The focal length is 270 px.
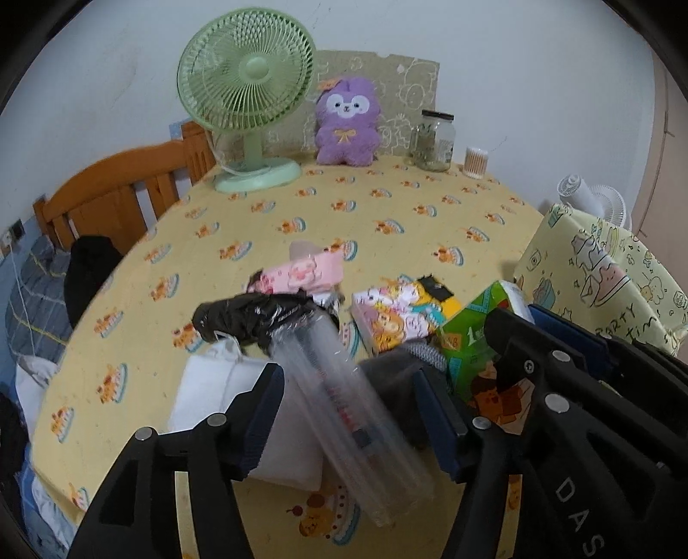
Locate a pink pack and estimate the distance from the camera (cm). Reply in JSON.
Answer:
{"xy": [301, 274], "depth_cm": 20.1}

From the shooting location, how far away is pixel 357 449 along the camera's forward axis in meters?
0.102

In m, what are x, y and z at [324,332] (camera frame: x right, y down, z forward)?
(-0.011, 0.015, 0.123)

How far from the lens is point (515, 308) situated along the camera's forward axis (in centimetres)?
10.1

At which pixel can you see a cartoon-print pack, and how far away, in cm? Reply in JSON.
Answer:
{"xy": [395, 317], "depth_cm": 17.0}

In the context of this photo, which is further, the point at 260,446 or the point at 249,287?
the point at 249,287

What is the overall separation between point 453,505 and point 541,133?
0.891 meters

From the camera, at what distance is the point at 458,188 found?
44.3 centimetres

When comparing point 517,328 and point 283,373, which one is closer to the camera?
point 517,328

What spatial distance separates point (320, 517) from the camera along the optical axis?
10.1 cm

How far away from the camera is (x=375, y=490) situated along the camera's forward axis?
96 mm

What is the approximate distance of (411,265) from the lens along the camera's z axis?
0.253 m

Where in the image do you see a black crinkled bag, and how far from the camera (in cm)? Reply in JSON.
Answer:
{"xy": [253, 317], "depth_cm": 15.2}

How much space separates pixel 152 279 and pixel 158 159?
1.717ft

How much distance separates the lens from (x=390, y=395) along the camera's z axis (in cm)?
11.8

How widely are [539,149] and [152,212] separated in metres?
1.184

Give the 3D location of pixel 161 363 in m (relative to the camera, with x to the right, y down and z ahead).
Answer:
(-0.142, 0.048, 0.163)

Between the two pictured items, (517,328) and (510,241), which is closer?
(517,328)

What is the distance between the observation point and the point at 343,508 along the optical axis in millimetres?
105

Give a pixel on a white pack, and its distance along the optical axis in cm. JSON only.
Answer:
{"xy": [215, 387], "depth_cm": 12.8}

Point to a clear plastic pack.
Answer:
(357, 408)

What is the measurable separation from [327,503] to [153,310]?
218 mm
